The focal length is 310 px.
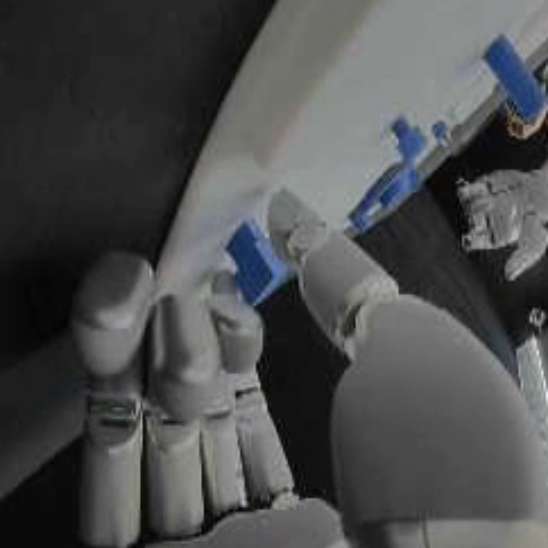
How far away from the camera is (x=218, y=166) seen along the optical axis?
0.092 meters

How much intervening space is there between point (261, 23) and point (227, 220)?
6.8cm

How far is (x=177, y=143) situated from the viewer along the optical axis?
0.274ft

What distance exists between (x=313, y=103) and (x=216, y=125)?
0.030 meters

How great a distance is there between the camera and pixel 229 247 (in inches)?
5.64

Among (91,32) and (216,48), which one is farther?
(216,48)

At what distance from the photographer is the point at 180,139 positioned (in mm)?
83

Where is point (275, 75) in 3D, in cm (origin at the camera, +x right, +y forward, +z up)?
(0.0, 7.2, 4.0)

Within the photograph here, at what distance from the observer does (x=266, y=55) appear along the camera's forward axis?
0.233ft

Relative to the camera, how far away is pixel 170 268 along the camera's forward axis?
0.122 m

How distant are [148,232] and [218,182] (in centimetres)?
2.9

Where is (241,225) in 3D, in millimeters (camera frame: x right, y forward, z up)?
(-15, 137, 18)

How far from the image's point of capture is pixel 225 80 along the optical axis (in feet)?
0.253

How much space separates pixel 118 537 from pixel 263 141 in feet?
0.316

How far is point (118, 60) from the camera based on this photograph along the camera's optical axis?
52 millimetres

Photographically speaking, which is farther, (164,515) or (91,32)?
(164,515)

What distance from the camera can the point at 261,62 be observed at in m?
0.072

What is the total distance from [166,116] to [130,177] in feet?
0.056

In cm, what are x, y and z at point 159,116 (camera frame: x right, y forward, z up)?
(-2.8, 7.1, 3.2)

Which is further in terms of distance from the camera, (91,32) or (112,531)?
(112,531)

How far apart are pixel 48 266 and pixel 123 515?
60 millimetres
